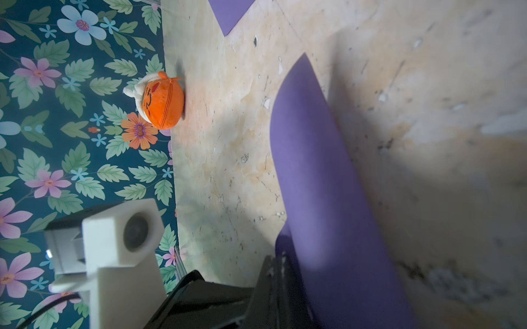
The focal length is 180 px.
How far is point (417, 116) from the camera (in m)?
0.062
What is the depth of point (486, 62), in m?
0.049
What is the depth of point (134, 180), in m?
0.560
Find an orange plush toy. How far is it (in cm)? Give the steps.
Pixel: (158, 95)
Opposite edges: (145, 76), (178, 120)
Size in the image = sqrt((178 - 145)^2 + (120 - 76)^2) = 55 px
Physical size: about 9.2 cm
Distance = focal length * physical size / size in the image = 180 * 9.2 / 55 = 30.1 cm
